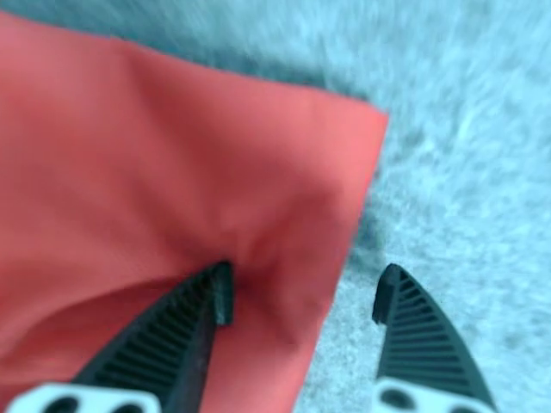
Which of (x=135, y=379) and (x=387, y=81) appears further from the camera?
(x=387, y=81)

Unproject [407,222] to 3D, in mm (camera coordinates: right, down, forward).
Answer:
(41, 5, 126)

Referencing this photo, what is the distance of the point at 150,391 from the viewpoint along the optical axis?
0.259 feet

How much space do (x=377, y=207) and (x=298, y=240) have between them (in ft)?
0.091

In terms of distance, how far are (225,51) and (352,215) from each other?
0.222 ft

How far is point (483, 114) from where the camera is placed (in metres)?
0.123

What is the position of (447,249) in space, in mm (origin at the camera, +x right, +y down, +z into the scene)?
(53, 14, 125)

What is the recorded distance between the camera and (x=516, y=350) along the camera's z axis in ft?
0.413

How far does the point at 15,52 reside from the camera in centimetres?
12.3

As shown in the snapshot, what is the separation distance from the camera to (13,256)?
121 mm

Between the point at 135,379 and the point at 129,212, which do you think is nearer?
the point at 135,379

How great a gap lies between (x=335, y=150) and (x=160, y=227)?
2.40 inches

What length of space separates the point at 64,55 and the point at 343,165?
95 mm

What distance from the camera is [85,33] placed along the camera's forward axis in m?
0.129

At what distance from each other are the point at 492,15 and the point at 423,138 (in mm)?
43

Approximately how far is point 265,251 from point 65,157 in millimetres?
69

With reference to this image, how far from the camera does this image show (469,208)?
12.4cm

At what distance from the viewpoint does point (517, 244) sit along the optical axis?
0.407 feet

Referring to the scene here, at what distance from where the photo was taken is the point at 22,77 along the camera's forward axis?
4.87 inches

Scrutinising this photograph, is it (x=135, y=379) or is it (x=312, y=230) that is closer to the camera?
(x=135, y=379)

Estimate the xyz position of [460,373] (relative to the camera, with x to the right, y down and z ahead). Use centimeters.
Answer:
(3.6, 3.3, 7.8)
